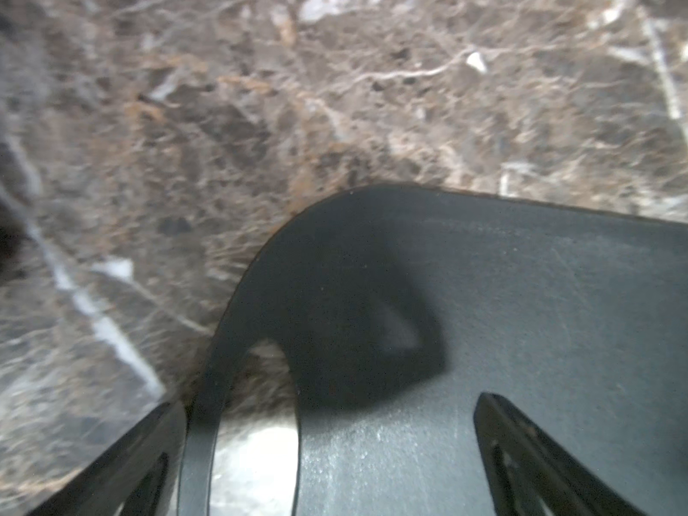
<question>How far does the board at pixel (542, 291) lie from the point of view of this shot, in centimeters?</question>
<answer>12.1</answer>
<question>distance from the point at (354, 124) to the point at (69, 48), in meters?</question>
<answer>0.087</answer>
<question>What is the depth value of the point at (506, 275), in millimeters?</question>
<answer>117</answer>
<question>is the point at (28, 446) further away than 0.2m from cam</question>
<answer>no</answer>
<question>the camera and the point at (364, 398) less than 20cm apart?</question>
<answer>yes</answer>
